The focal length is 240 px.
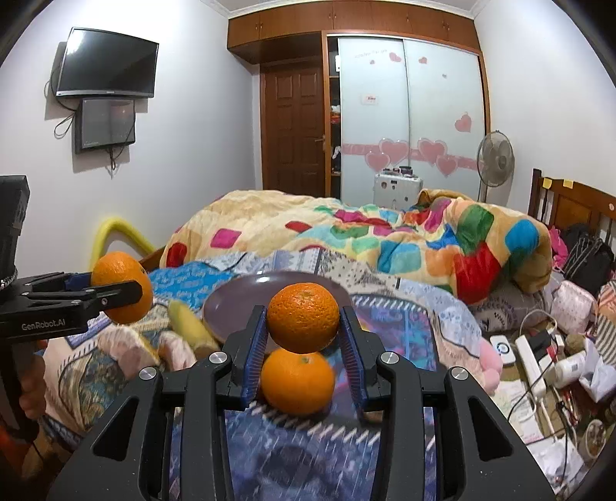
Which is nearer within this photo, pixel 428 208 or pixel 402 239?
pixel 402 239

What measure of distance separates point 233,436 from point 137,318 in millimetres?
127

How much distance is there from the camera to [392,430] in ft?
0.143

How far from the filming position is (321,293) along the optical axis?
0.382 feet

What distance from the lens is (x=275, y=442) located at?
0.144m

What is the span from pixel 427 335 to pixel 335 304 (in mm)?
210

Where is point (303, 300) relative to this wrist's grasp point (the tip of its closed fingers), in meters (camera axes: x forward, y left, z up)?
(-0.018, 0.000, 0.015)

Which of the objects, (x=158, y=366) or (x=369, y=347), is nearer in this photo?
(x=369, y=347)

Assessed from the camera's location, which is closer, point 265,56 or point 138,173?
point 138,173

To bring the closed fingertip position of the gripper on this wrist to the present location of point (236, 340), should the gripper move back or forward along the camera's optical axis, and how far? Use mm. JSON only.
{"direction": "back", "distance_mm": 44}

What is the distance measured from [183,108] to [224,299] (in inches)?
73.33

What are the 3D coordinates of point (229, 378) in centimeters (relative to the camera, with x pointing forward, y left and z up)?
(6.9, 2.4, -4.1)

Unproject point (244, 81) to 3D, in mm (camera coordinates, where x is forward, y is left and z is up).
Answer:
(2224, 676, 2064)

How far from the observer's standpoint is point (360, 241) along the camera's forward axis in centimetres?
65.7

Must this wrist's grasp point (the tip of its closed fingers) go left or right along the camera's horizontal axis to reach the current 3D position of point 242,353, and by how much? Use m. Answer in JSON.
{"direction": "left", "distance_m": 0.022}

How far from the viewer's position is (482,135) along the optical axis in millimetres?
1494

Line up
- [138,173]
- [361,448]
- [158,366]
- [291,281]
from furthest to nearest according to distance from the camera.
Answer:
[138,173] > [291,281] > [158,366] > [361,448]

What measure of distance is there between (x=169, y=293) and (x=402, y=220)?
976 millimetres

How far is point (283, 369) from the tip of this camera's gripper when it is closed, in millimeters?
68

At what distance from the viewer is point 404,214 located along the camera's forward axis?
106.0cm

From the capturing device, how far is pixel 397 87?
159.4 centimetres

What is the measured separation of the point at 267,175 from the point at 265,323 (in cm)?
296.9

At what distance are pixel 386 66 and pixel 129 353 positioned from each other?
8.004ft

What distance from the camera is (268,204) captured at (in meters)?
0.939

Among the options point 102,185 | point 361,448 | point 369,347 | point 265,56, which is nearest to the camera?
point 369,347

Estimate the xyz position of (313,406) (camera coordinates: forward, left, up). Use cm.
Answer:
(15.9, -0.9, -11.7)

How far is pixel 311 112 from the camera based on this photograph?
241.0cm
